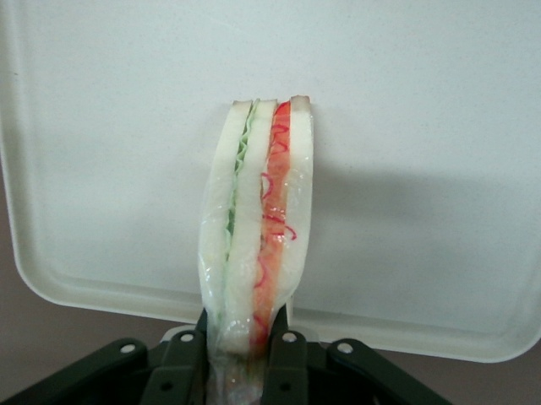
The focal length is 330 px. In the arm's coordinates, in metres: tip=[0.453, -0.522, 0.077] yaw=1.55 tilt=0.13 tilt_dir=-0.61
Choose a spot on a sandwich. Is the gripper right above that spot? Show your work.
Sandwich: at (257, 245)
Spot straight below the gripper: (248, 311)
Offset right in the picture ≈ 0.008 m
Offset up in the picture ≈ 0.045 m
Picture right, in the arm's axes = (cos(yaw), sin(yaw)) = (cos(1.55), sin(1.55)) = (0.021, 1.000)
Picture up, in the arm's axes = (-sin(yaw), cos(yaw)) = (-1.000, 0.021)
Move = offset right × picture right + offset up × picture up = 0.008 × (0.021, 1.000) + 0.045 × (-1.000, 0.021) = (-0.045, 0.009) m
Target = tip + move = (0.453, -0.522) + (-0.045, 0.009) = (0.408, -0.513) m
Length of the move = √((-0.045)² + 0.009²) = 0.046 m
Lined up (within 0.02 m)? 0.046 ≥ 0.02, so no
